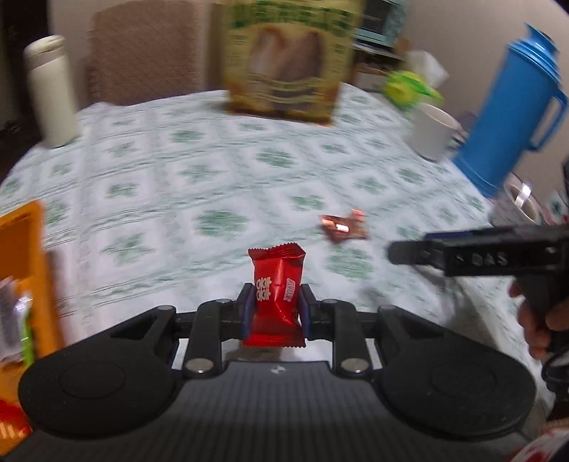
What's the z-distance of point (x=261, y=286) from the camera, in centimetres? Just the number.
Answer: 15
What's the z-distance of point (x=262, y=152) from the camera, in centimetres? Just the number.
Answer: 35
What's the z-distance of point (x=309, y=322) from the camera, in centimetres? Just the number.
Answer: 10
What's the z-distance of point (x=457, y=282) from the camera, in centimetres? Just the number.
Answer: 26
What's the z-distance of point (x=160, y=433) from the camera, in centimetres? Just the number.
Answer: 4
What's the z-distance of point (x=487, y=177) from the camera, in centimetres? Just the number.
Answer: 38
